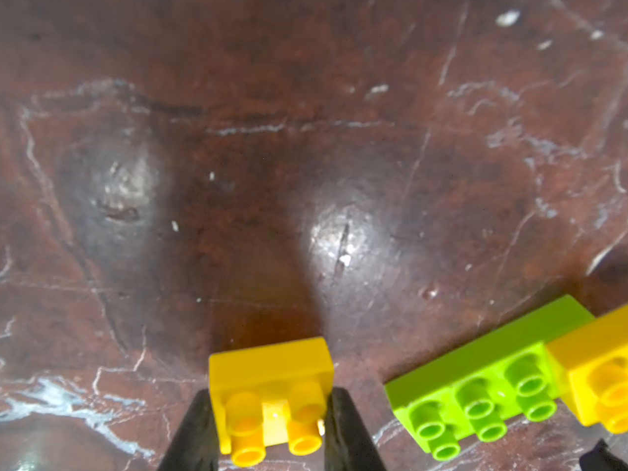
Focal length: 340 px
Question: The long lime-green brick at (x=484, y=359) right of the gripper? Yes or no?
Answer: yes

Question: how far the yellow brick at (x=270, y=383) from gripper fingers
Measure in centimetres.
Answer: roughly 1.8 centimetres

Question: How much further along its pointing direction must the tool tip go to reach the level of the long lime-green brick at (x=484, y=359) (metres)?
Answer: roughly 0.010 metres

